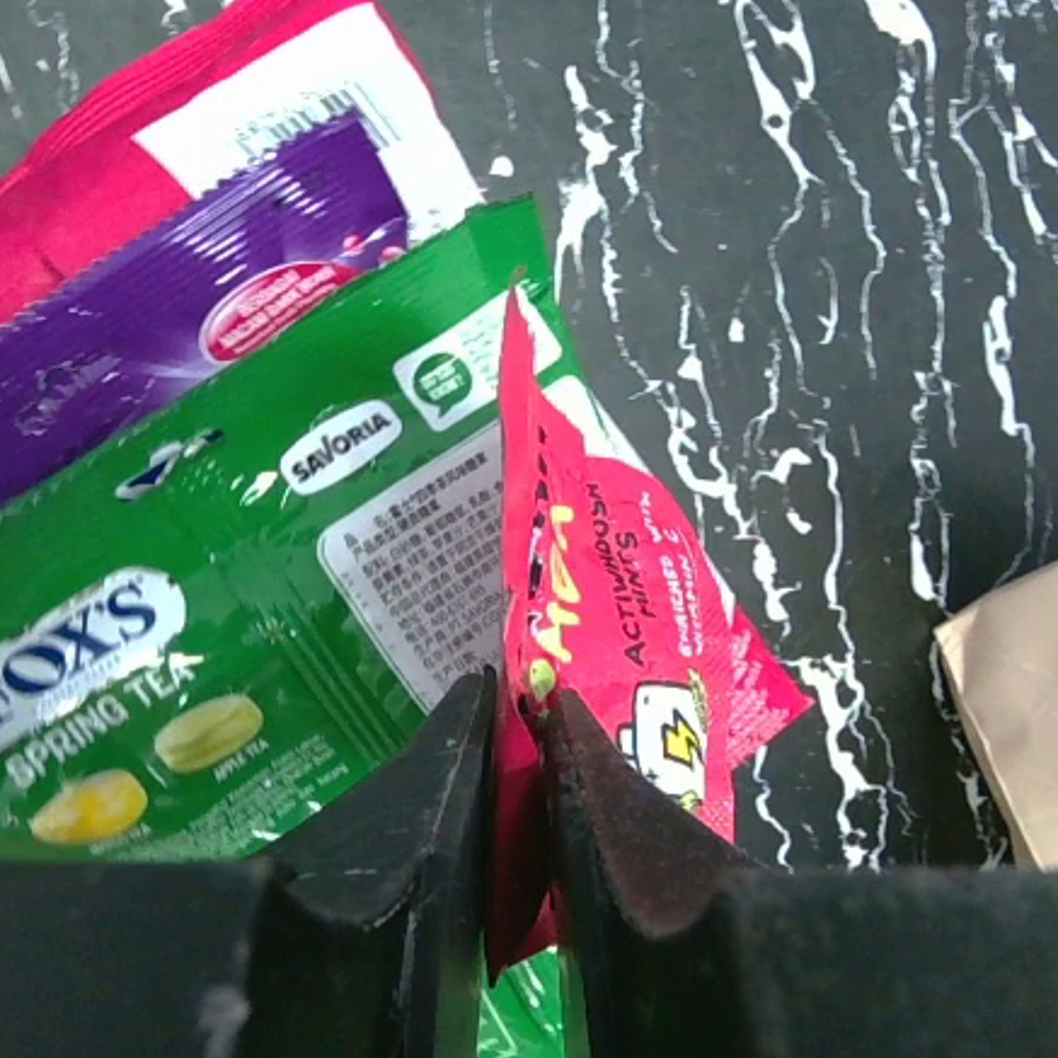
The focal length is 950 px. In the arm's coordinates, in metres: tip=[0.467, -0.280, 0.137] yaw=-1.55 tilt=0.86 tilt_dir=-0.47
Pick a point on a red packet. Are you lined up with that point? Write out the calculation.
Red packet: pixel (621, 611)
Spot straight below the gripper: (316, 599)
Offset right in the image ~ 0.022 m
Offset up in the image ~ 0.012 m
Image right, in the arm's axes = (cos(yaw), sin(yaw)) = (cos(-1.55), sin(-1.55)) = (0.021, -1.000)
Image up, in the arm's axes = (-sin(yaw), cos(yaw)) = (1.000, 0.021)
Move = offset right * image right + offset up * image up = 0.022 * (0.021, -1.000) + 0.012 * (1.000, 0.021) = (0.012, -0.022) m
New position = tip + move = (0.467, -0.280) + (0.012, -0.022) = (0.479, -0.302) m
Length of the move = sqrt(0.012**2 + (-0.022)**2) = 0.025 m
Lined up (within 0.02 m)? 0.025 >= 0.02, so no
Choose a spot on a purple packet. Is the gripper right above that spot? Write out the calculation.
Purple packet: pixel (226, 272)
Spot straight below the gripper: (316, 599)
Offset right in the image ~ -0.037 m
Offset up in the image ~ 0.067 m
Image right, in the arm's axes = (cos(yaw), sin(yaw)) = (cos(-1.55), sin(-1.55)) = (0.021, -1.000)
Image up, in the arm's axes = (-sin(yaw), cos(yaw)) = (1.000, 0.021)
Move = offset right * image right + offset up * image up = -0.037 * (0.021, -1.000) + 0.067 * (1.000, 0.021) = (0.066, 0.038) m
New position = tip + move = (0.467, -0.280) + (0.066, 0.038) = (0.533, -0.242) m
Length of the move = sqrt(0.066**2 + 0.038**2) = 0.076 m
Lined up (within 0.02 m)? 0.076 >= 0.02, so no
